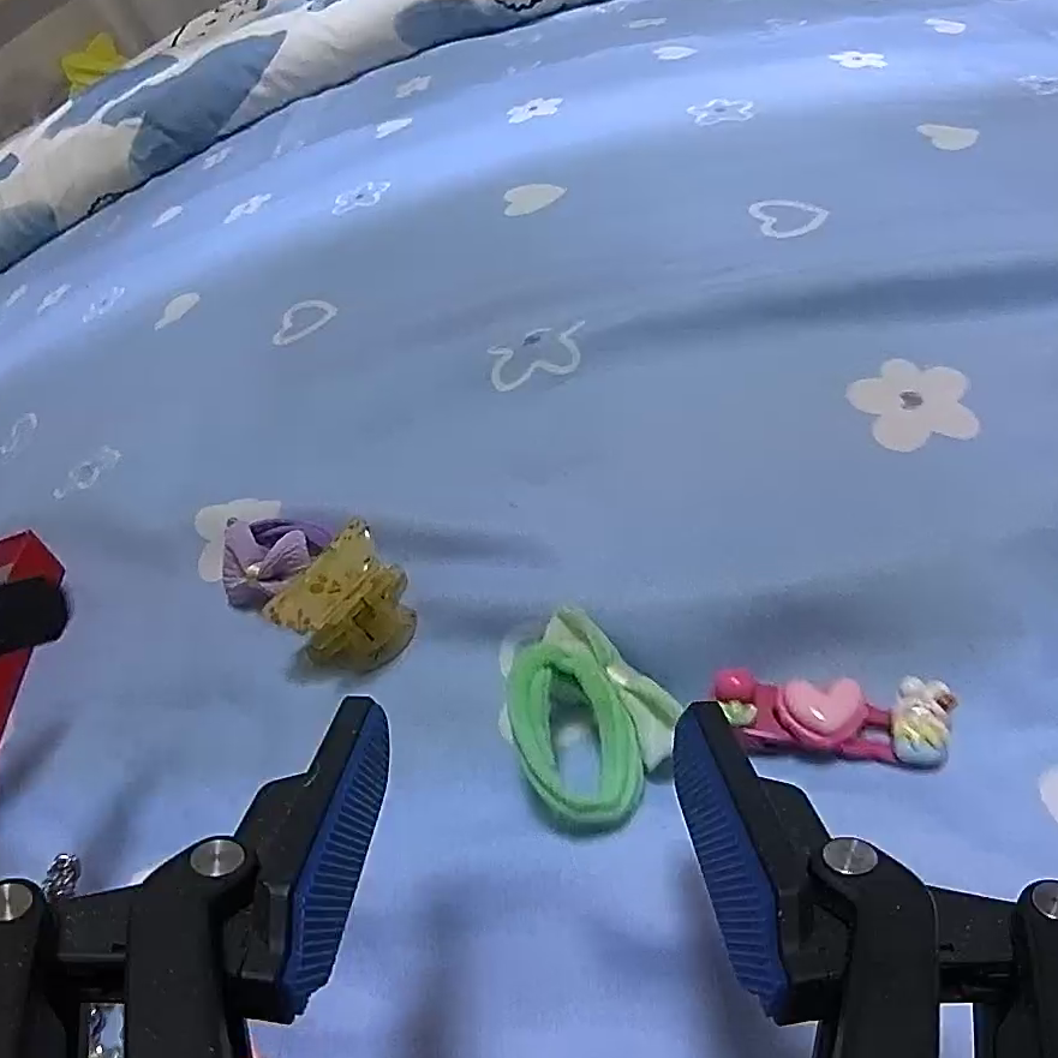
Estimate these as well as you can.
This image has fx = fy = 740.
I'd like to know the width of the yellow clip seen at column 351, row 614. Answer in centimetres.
3.7 cm.
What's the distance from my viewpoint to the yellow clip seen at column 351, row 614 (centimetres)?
20.5 cm.
